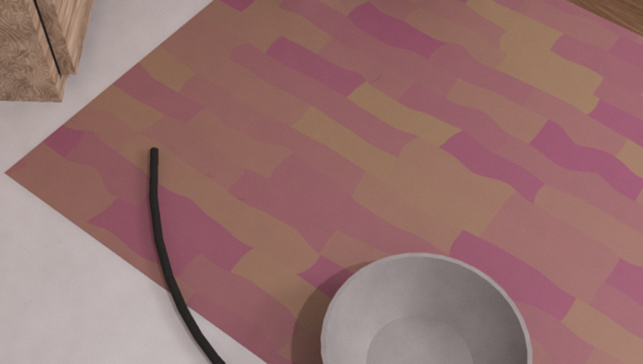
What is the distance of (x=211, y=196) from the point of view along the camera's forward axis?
601mm

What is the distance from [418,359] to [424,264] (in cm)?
6.2

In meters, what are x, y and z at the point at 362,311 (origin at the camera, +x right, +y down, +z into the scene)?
(0.027, 0.085, 0.534)

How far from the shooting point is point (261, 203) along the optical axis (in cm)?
59.9

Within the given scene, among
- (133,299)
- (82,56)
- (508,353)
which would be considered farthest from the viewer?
(82,56)

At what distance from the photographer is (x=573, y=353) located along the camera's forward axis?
537mm

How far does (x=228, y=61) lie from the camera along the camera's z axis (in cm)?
68.1

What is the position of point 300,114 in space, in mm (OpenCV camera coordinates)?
(-17, -54, 649)

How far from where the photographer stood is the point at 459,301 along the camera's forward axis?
0.540m

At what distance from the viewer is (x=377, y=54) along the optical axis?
0.690m

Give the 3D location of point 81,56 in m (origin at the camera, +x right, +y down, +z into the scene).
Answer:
(-0.201, -0.105, 0.680)

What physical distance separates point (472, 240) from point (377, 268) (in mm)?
90

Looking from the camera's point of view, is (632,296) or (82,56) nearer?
(632,296)

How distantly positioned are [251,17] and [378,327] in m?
0.313

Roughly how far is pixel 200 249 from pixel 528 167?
25.7 centimetres

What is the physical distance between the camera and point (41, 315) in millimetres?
543

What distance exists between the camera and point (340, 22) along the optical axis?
2.333 ft

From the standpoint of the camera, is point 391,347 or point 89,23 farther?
point 89,23

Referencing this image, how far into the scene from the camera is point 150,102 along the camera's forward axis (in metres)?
0.652

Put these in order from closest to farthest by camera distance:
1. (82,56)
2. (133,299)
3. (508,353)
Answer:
(508,353) < (133,299) < (82,56)

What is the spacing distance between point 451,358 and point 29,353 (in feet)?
0.900

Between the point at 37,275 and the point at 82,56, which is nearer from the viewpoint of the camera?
the point at 37,275

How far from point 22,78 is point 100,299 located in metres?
0.195
